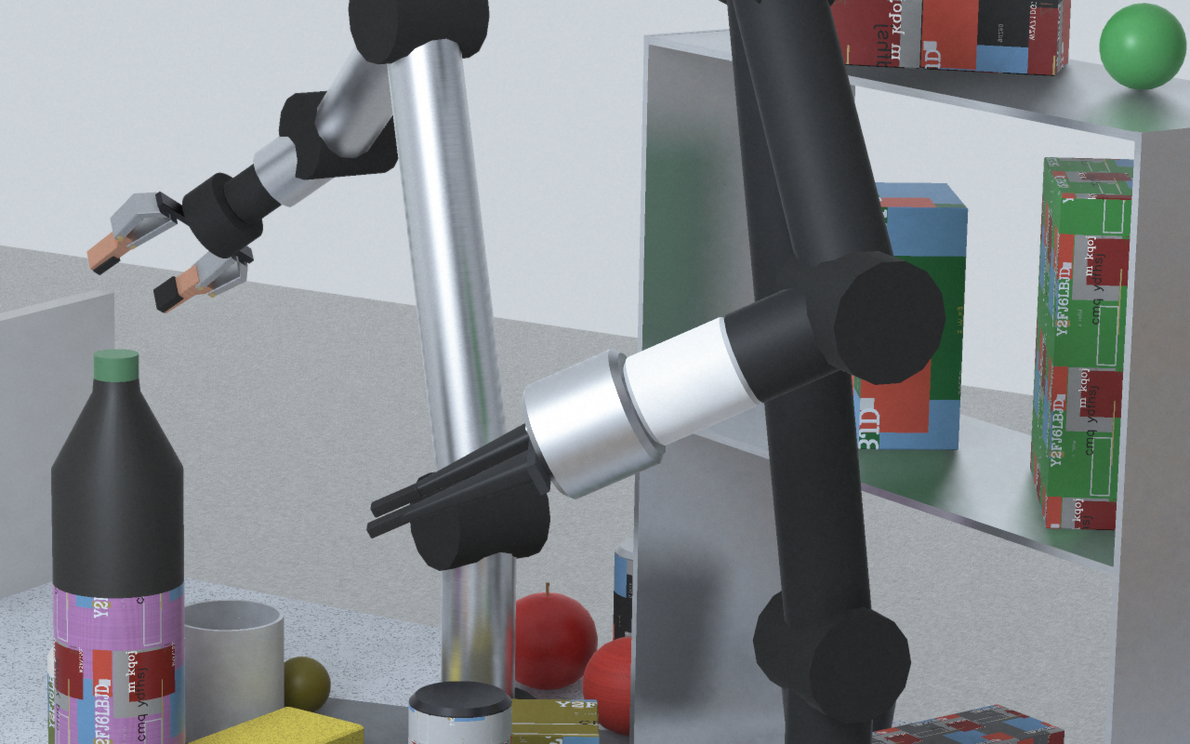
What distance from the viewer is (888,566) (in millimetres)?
6018

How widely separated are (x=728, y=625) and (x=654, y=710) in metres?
0.08

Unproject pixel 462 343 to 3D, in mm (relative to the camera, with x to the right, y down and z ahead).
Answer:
(-93, -20, 2553)

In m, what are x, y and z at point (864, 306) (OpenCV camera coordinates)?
(0.148, -0.036, 2.006)

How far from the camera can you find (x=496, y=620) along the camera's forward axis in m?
2.57

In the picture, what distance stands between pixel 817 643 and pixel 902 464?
201 millimetres

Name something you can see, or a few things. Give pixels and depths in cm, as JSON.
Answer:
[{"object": "mug", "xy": [231, 664], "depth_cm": 259.4}, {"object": "ball", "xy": [1143, 46], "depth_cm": 221.7}]

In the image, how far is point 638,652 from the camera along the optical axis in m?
2.55

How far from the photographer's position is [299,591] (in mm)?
5816

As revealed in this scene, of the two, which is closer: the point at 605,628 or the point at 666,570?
the point at 666,570

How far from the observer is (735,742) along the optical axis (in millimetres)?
2620

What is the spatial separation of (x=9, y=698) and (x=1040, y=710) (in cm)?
279.3

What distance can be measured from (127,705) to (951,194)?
64.4 cm

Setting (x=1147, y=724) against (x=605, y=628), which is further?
(x=605, y=628)

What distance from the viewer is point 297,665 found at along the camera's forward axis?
2.67 m

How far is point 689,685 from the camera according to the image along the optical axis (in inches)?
101.77

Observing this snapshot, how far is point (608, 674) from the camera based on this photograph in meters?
2.62

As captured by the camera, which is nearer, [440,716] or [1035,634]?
[440,716]
